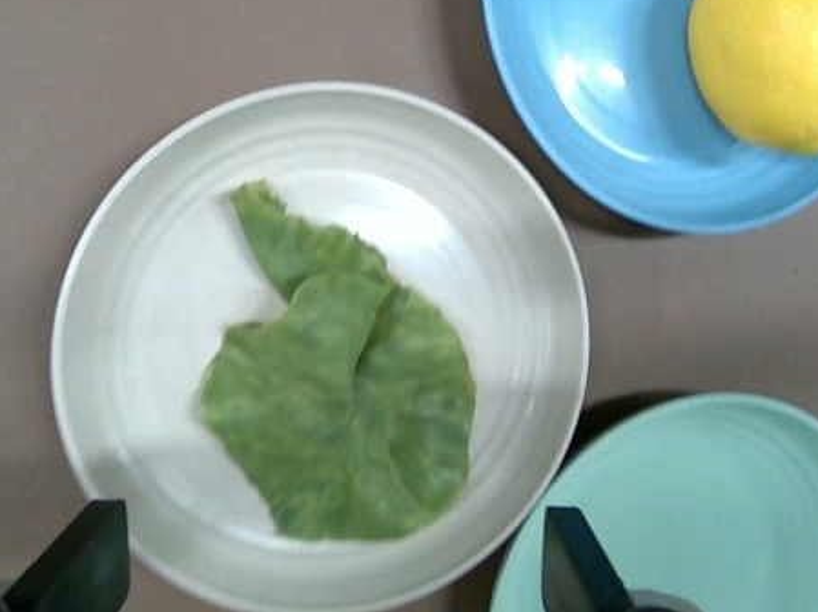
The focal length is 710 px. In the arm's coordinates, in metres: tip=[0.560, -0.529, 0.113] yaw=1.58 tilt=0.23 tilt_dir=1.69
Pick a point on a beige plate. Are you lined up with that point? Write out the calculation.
Beige plate: at (141, 285)
Where the gripper would land: (292, 422)
Error right in the image ≈ -0.052 m
Error up in the image ≈ 0.053 m
Image right, in the arm's axes = (cos(yaw), sin(yaw)) = (cos(1.58), sin(1.58)) = (-0.009, 1.000)
Image up, in the arm's axes = (-sin(yaw), cos(yaw)) = (-1.000, -0.009)
Move = error right * image right + error up * image up = -0.052 * (-0.009, 1.000) + 0.053 * (-1.000, -0.009) = (-0.053, -0.052) m
New position = tip + move = (0.560, -0.529) + (-0.053, -0.052) = (0.507, -0.581) m
Length of the move = sqrt((-0.053)^2 + (-0.052)^2) = 0.074 m
Lined up (within 0.02 m)? 0.074 >= 0.02, so no
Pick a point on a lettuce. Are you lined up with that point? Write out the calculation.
Lettuce: at (348, 410)
Where the gripper would land: (292, 422)
Error right in the image ≈ 0.021 m
Error up in the image ≈ 0.003 m
Image right, in the arm's axes = (cos(yaw), sin(yaw)) = (cos(1.58), sin(1.58)) = (-0.009, 1.000)
Image up, in the arm's axes = (-sin(yaw), cos(yaw)) = (-1.000, -0.009)
Move = error right * image right + error up * image up = 0.021 * (-0.009, 1.000) + 0.003 * (-1.000, -0.009) = (-0.003, 0.021) m
New position = tip + move = (0.560, -0.529) + (-0.003, 0.021) = (0.557, -0.508) m
Length of the move = sqrt((-0.003)^2 + 0.021^2) = 0.021 m
Lined up (within 0.02 m)? 0.021 >= 0.02, so no
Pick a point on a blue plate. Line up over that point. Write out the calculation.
Blue plate: at (593, 11)
Where the gripper would land: (292, 422)
Error right in the image ≈ 0.127 m
Error up in the image ≈ 0.159 m
Image right, in the arm's axes = (cos(yaw), sin(yaw)) = (cos(1.58), sin(1.58)) = (-0.009, 1.000)
Image up, in the arm's axes = (-sin(yaw), cos(yaw)) = (-1.000, -0.009)
Move = error right * image right + error up * image up = 0.127 * (-0.009, 1.000) + 0.159 * (-1.000, -0.009) = (-0.160, 0.126) m
New position = tip + move = (0.560, -0.529) + (-0.160, 0.126) = (0.400, -0.403) m
Length of the move = sqrt((-0.160)^2 + 0.126^2) = 0.204 m
Lined up before moving (within 0.02 m)? 0.204 >= 0.02, so no
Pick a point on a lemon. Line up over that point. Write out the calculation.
Lemon: at (789, 39)
Where the gripper would land: (292, 422)
Error right in the image ≈ 0.176 m
Error up in the image ≈ 0.136 m
Image right, in the arm's axes = (cos(yaw), sin(yaw)) = (cos(1.58), sin(1.58)) = (-0.009, 1.000)
Image up, in the arm's axes = (-sin(yaw), cos(yaw)) = (-1.000, -0.009)
Move = error right * image right + error up * image up = 0.176 * (-0.009, 1.000) + 0.136 * (-1.000, -0.009) = (-0.138, 0.175) m
New position = tip + move = (0.560, -0.529) + (-0.138, 0.175) = (0.422, -0.354) m
Length of the move = sqrt((-0.138)^2 + 0.175^2) = 0.223 m
Lined up before moving (within 0.02 m)? 0.223 >= 0.02, so no
